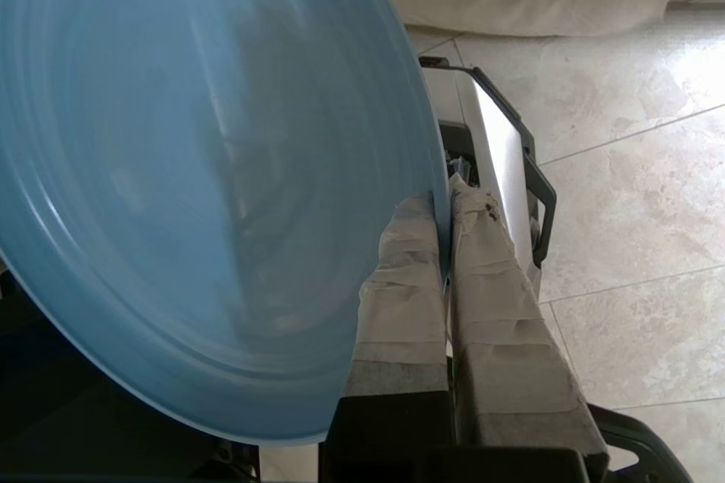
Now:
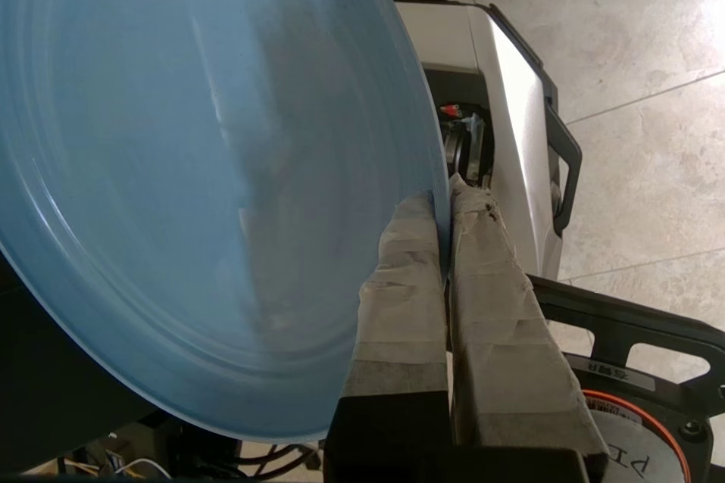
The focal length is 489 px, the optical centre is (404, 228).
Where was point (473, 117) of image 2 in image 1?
[460, 159]
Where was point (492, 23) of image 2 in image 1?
[475, 84]
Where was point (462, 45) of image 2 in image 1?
[450, 103]
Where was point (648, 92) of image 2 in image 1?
[614, 137]
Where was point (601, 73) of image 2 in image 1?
[573, 120]
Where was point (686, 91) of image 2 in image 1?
[647, 137]
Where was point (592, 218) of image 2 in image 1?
[568, 246]
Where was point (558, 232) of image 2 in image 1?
[537, 263]
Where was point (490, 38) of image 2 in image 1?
[474, 96]
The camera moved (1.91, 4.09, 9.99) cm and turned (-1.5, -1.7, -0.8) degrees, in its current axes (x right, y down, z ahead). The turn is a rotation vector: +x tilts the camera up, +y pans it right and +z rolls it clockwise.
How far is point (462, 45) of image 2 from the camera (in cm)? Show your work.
Same point in image 1: (450, 103)
Lens distortion: small
With the camera's turn undone = (450, 103) rotated by (1.5, 1.7, 0.8) degrees = (467, 90)
Parallax in y = 90 − 45 = 45 px
Pixels from centre = 90 − 228 = -138 px
Depth = (focal length × move down − pixels from centre × move ahead) / parallax = (489 × 4.09 − (-138) × 9.99) / 45 = (2000.01 − (-1378.62)) / 45 = 3378.63 / 45 = 75.1 cm
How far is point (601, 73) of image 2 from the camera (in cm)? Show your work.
Same point in image 1: (573, 120)
Lens distortion: small
With the camera's turn undone = (573, 120) rotated by (1.5, 1.7, 0.8) degrees = (592, 108)
Parallax in y = 108 − 73 = 35 px
Pixels from centre = 108 − 228 = -120 px
Depth = (focal length × move down − pixels from centre × move ahead) / parallax = (489 × 4.09 − (-120) × 9.99) / 35 = (2000.01 − (-1198.8)) / 35 = 3198.81 / 35 = 91.4 cm
